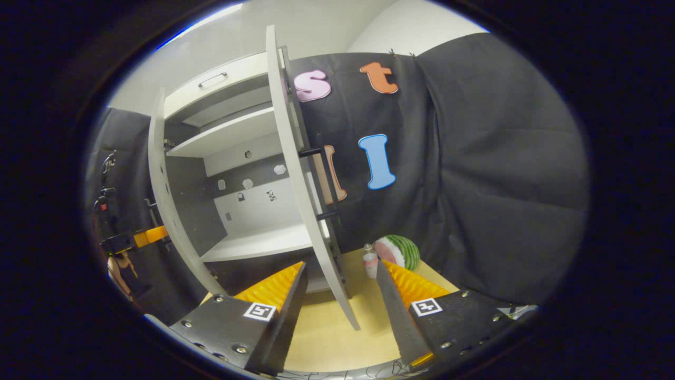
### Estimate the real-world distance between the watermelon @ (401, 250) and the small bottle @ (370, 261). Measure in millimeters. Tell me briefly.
Estimated: 150 mm.

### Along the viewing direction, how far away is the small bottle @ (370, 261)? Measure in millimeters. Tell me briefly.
700 mm or so.

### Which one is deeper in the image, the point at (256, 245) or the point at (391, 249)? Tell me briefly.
My answer is the point at (391, 249).

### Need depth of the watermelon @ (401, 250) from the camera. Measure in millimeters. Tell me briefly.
664 mm from the camera.

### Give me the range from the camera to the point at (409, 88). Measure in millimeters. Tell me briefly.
It's roughly 707 mm from the lens.

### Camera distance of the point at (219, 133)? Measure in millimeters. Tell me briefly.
The point at (219, 133) sits about 408 mm away.

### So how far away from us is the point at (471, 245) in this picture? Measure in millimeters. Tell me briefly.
The camera is 742 mm from the point at (471, 245).

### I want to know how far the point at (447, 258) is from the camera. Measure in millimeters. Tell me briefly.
I'd say 995 mm.

